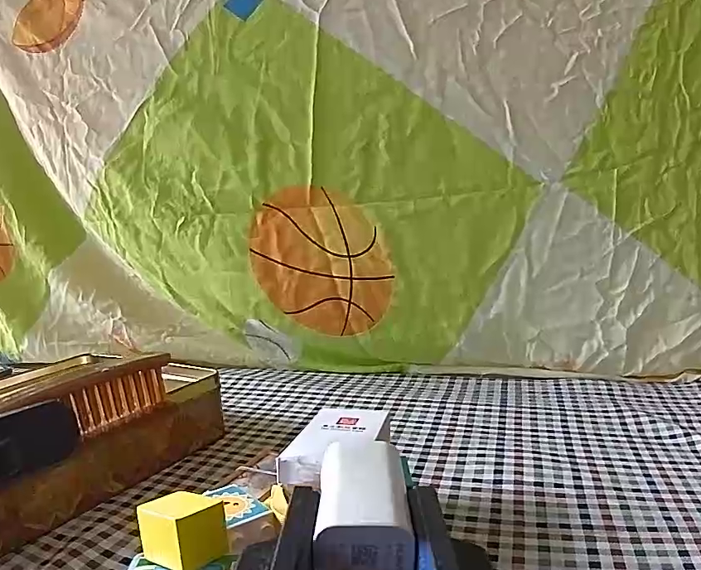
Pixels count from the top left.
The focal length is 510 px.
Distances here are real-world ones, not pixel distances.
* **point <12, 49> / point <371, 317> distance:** 25.4 inches
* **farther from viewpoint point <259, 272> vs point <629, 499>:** Point <259, 272>
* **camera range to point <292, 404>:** 18.3 inches
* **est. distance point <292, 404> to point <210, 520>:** 11.0 inches
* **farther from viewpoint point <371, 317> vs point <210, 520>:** Point <371, 317>
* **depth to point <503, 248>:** 19.7 inches
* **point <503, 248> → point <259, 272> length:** 10.1 inches
